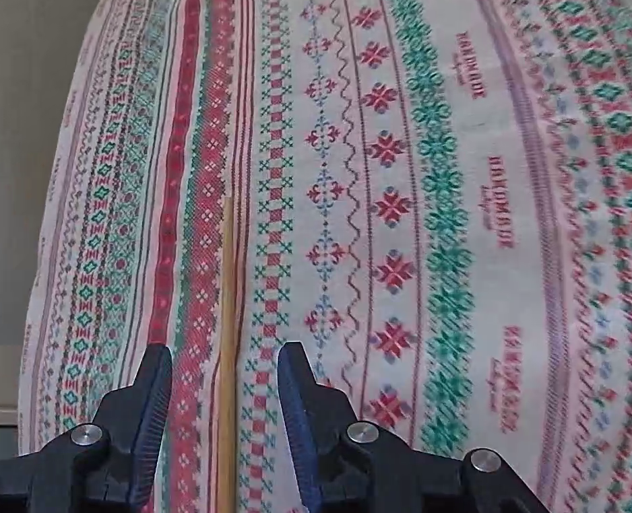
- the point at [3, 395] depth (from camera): 12.1 inches
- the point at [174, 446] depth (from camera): 7.4 inches
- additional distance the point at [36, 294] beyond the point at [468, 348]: 4.5 inches
